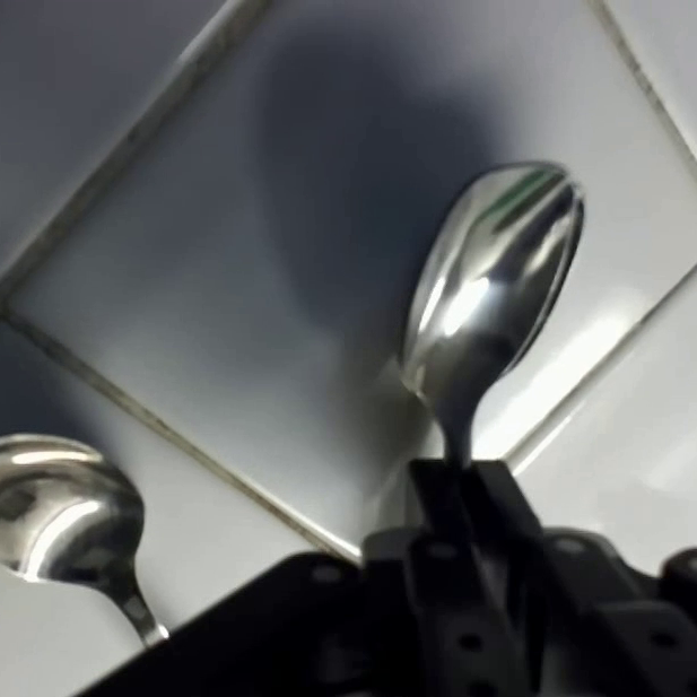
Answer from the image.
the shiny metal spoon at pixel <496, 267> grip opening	25 mm
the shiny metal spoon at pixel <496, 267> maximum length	49 mm
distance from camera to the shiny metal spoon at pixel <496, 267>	148 mm
